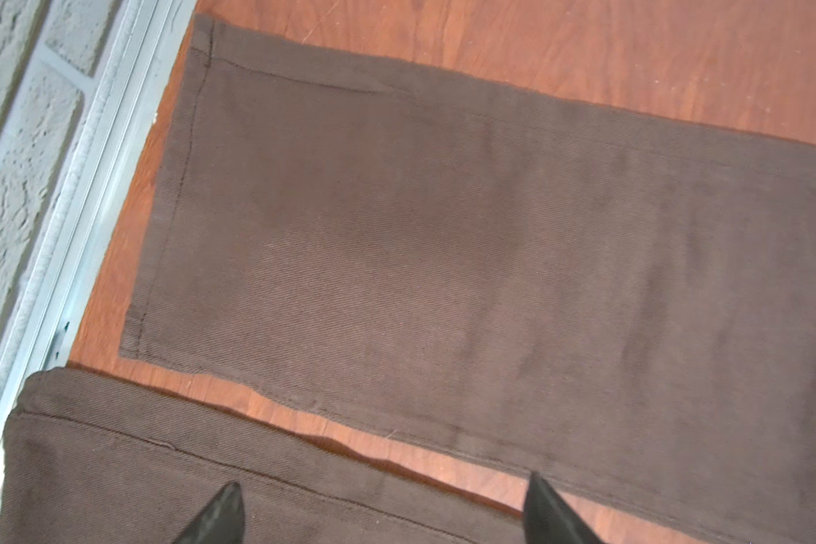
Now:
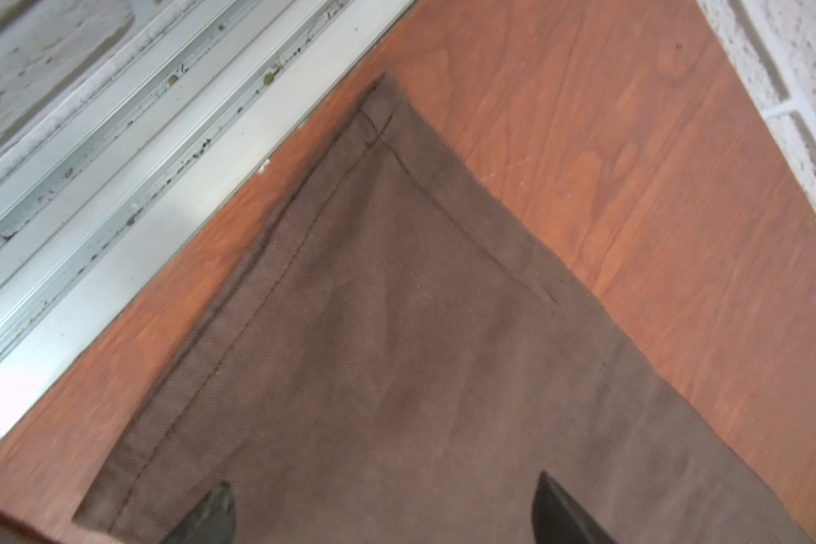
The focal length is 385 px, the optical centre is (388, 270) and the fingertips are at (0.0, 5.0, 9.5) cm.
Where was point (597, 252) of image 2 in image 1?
[433, 33]
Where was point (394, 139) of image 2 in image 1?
[221, 52]
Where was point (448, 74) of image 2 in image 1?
out of view
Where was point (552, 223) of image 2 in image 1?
[378, 35]
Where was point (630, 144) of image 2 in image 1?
out of view
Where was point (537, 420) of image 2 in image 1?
[427, 187]
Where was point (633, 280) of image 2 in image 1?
[484, 35]
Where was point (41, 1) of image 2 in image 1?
[16, 98]
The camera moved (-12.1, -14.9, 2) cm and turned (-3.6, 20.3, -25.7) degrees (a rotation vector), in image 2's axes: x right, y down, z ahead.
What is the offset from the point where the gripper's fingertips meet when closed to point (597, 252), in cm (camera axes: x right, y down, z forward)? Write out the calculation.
Match in image 1: (433, 33)
Lens distortion: small
Corrected for the turn = (433, 33) rotated by (3.6, -20.3, 25.7) degrees = (405, 20)
Disparity in y = 20 - 252 = -232 px
Pixels from centre = 20 - 270 = -250 px
Depth = (focal length * move down - pixels from centre * move ahead) / disparity = (385 * (-14.9) - (-250) * 2) / (-232) = (-5736.5 - (-500)) / (-232) = -5236.5 / (-232) = 22.6 cm
Right of the camera = (x - centre x) * depth / focal length = (597 - 388) * 22.6 / 385 = 12.3 cm
Down from the camera = (y - centre y) * depth / focal length = (252 - 270) * 22.6 / 385 = -1.1 cm
From the fingertips = (right, down, depth) - fingertips = (12.3, -1.1, 22.6) - (0.0, 5.0, 9.5) = (12.3, -6.1, 13.1) cm
If I closed now, would that point be between the fingertips? no
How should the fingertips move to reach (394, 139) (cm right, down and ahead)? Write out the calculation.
Match in image 1: (221, 52)
Lens distortion: small
Corrected for the turn = (221, 52) rotated by (3.6, -20.3, 25.7) degrees = (175, -129)
Disparity in y = -129 - 139 = -268 px
Pixels from centre = -129 - 270 = -399 px
Depth = (focal length * move down - pixels from centre * move ahead) / disparity = (385 * (-14.9) - (-399) * 2) / (-268) = (-5736.5 - (-798)) / (-268) = -4938.5 / (-268) = 18.4 cm
Right of the camera ~ 0.3 cm
Down from the camera ~ -5.9 cm
From the fingertips = (right, down, depth) - fingertips = (0.3, -5.9, 18.4) - (0.0, 5.0, 9.5) = (0.3, -10.9, 8.9) cm
If I closed now, would that point be between the fingertips? no
